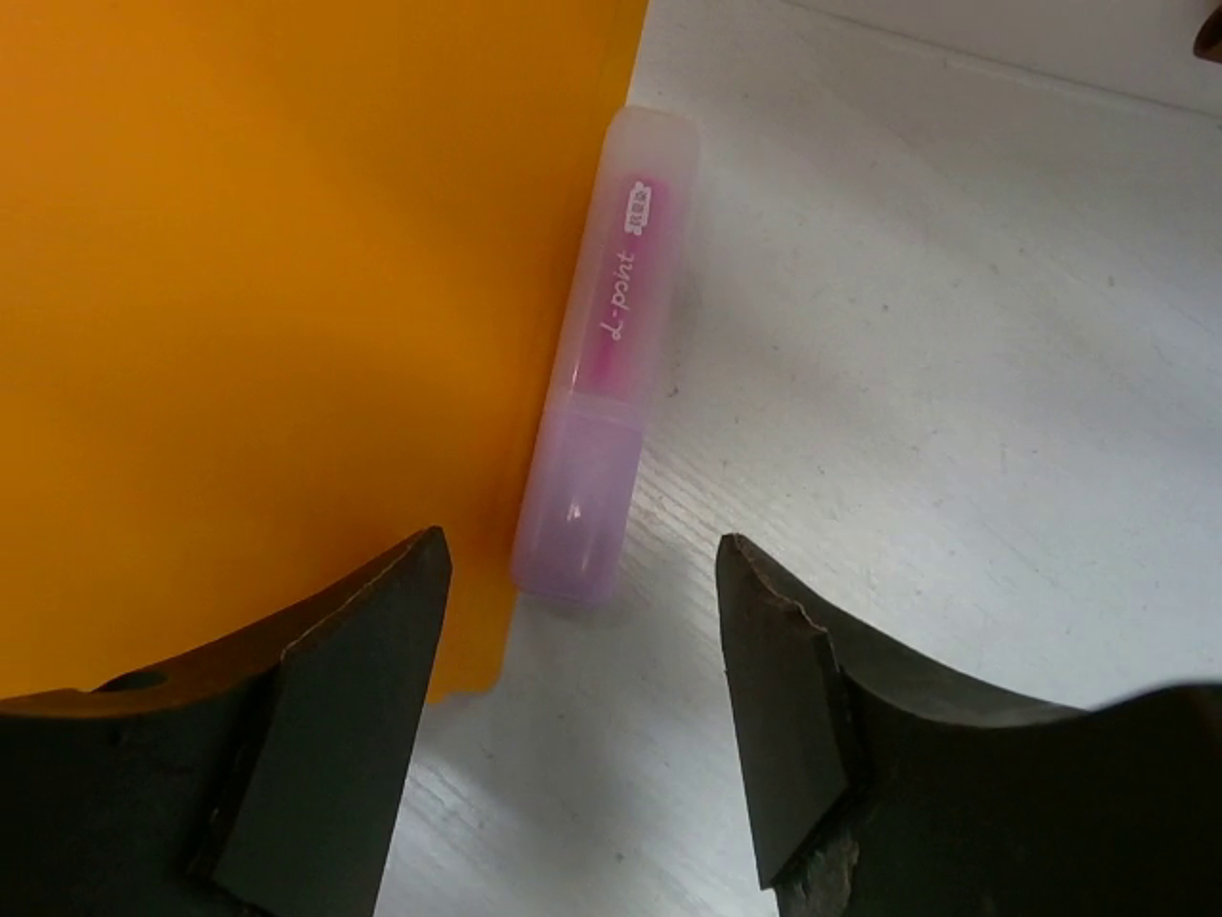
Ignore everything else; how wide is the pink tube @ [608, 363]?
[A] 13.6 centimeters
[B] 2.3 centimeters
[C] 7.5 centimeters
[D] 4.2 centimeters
B
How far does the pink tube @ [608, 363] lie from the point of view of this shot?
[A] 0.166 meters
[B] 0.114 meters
A
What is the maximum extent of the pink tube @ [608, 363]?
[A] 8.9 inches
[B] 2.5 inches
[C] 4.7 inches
C
